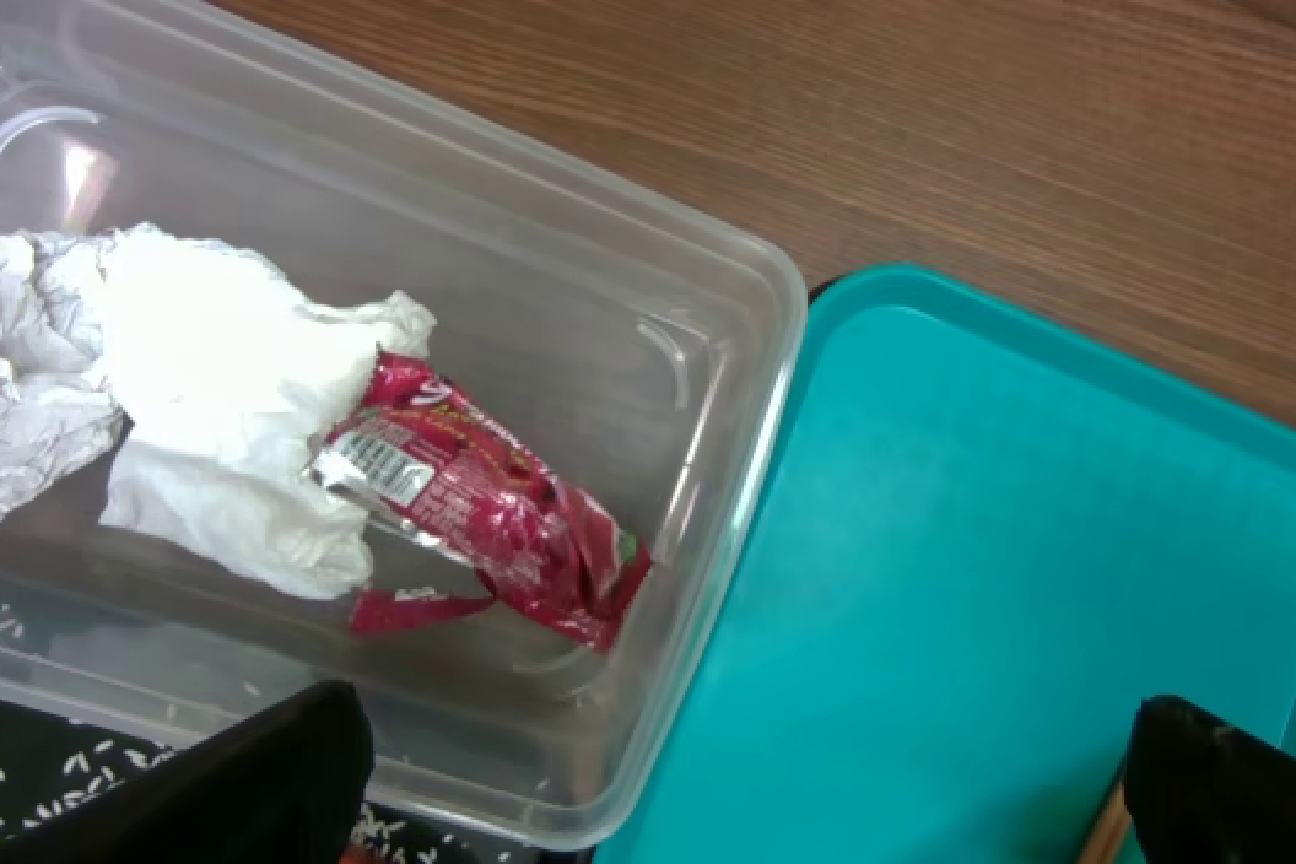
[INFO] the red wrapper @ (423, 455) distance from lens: 25.0 centimeters
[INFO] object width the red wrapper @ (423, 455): 4.2 centimeters
